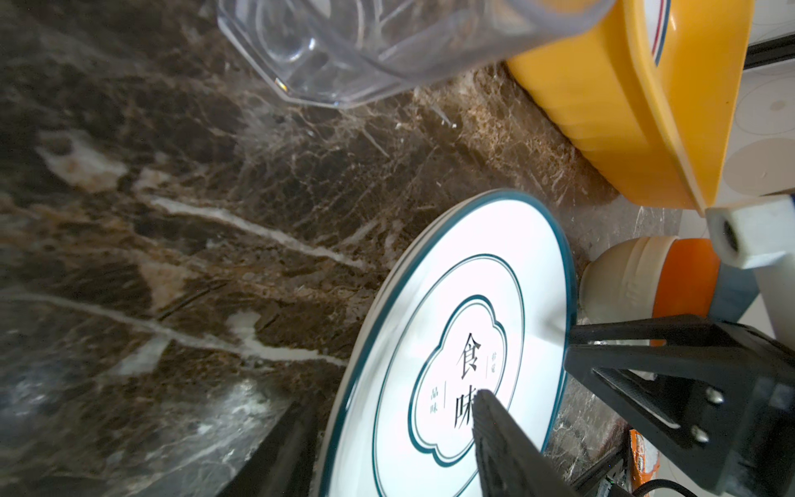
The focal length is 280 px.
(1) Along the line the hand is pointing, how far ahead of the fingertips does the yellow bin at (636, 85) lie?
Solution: 0.089 m
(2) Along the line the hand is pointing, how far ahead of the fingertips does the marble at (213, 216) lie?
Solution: 0.030 m
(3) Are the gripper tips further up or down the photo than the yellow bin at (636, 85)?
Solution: down
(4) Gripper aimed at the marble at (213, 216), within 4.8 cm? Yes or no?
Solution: no
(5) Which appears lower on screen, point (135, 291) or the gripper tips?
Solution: the gripper tips
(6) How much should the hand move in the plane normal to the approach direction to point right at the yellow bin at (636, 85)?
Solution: 0.119 m right, then 0.093 m up
